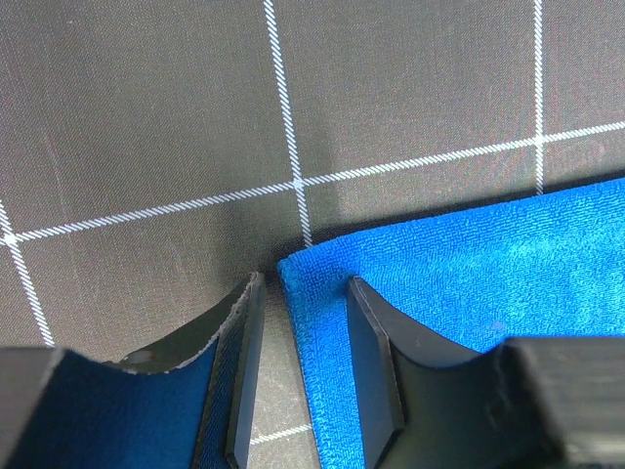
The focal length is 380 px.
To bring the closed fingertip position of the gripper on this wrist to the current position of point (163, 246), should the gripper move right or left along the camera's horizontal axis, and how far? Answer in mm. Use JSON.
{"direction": "left", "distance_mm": 53}

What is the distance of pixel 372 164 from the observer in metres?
0.151

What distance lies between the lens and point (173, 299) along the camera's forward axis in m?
0.149

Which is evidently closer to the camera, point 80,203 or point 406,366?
point 406,366

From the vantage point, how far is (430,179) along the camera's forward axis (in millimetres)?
156

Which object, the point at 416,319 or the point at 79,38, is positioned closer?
the point at 79,38

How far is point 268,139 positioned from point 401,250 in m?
0.068

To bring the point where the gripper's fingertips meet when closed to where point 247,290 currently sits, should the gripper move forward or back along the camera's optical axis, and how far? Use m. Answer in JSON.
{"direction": "back", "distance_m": 0.024}

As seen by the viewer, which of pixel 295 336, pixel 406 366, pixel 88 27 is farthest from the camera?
pixel 295 336

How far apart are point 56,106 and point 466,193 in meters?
0.156

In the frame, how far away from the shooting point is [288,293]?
0.489 feet

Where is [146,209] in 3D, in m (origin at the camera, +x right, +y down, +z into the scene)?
(-0.061, -0.010, 0.140)

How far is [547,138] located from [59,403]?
18.5 centimetres

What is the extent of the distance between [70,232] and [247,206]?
0.210ft

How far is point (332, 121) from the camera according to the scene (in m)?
0.144

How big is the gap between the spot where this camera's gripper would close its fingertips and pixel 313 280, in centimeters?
0.4

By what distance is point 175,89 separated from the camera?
0.133 m

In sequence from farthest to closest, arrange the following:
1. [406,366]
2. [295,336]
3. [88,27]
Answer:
[295,336] → [88,27] → [406,366]

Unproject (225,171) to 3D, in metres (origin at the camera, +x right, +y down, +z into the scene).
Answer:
(-0.033, -0.024, 0.142)

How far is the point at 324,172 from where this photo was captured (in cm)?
14.8

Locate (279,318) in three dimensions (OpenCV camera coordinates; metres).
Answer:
(-0.014, 0.034, 0.159)

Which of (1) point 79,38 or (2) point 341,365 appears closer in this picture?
(1) point 79,38

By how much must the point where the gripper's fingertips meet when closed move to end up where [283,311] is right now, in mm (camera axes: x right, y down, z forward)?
(-9, 12, 9)

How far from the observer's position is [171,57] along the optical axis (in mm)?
130

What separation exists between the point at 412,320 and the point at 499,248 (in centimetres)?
8.6

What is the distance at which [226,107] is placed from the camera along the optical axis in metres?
0.137

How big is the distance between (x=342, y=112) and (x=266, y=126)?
0.029 meters
